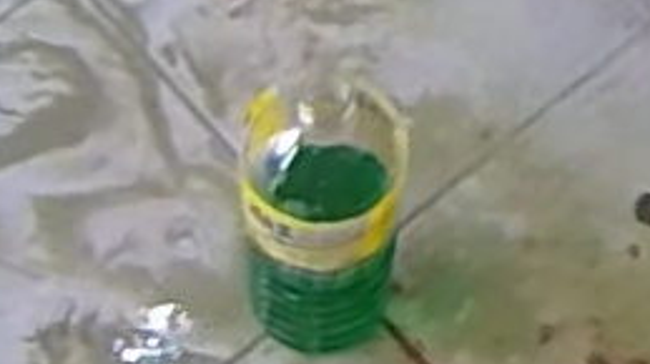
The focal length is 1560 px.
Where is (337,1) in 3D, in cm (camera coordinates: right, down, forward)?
(0.9, -13.1, 113.5)

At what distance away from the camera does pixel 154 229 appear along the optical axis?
1.07 metres

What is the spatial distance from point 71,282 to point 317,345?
0.17 meters

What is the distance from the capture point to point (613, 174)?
107.5 centimetres

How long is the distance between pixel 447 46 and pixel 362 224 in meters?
0.33

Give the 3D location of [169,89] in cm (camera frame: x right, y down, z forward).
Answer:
(-11.0, -6.6, 110.7)

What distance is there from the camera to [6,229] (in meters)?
1.07

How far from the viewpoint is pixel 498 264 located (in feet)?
3.44

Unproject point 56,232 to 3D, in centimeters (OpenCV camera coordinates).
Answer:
(-18.4, 3.4, 106.7)

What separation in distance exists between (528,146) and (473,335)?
0.14 metres

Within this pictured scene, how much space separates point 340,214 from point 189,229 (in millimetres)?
275

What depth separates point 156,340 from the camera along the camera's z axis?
3.372ft

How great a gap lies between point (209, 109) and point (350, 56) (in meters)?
0.11

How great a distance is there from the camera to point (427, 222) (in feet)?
3.48

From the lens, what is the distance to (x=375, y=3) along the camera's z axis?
1.14 meters

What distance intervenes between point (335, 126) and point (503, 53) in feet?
1.15

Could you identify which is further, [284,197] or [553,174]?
[553,174]

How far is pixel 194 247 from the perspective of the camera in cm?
107.0

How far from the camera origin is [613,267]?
1048 millimetres
